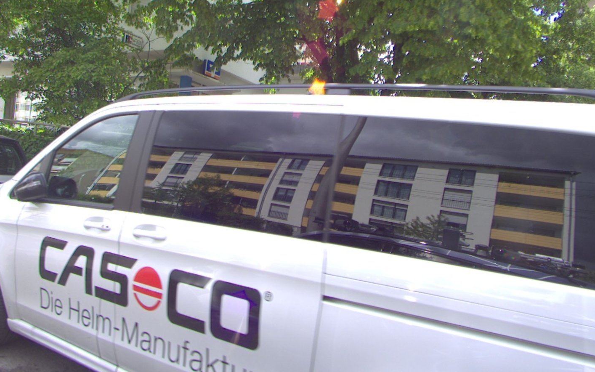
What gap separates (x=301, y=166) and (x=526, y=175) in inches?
32.7

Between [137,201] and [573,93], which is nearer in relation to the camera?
[573,93]

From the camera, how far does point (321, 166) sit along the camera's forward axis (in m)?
1.75

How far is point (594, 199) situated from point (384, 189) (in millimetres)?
646

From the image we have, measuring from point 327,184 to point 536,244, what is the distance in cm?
76

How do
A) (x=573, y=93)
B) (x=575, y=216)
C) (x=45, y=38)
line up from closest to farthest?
(x=575, y=216) → (x=573, y=93) → (x=45, y=38)

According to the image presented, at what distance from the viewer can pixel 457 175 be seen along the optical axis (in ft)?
5.03

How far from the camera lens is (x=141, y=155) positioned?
225 centimetres

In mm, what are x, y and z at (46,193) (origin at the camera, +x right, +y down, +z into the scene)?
(-1604, 47, 2563)

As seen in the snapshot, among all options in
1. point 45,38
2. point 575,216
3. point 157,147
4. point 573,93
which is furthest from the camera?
point 45,38

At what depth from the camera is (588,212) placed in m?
1.36

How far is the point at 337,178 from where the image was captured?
1.65 m

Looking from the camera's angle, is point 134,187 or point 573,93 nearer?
point 573,93

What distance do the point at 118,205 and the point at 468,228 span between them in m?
1.78

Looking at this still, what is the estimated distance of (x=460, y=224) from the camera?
156cm

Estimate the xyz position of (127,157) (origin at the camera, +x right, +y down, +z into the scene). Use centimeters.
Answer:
(-98, -16, 233)

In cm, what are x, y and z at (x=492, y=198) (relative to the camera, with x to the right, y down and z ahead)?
(67, 4, 148)

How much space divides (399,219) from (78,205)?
6.37ft

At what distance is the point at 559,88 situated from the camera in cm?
151

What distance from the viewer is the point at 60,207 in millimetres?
2542

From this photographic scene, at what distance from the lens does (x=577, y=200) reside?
53.8 inches

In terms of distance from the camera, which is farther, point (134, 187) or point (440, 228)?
point (134, 187)

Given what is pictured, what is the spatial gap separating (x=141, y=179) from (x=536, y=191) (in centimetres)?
187
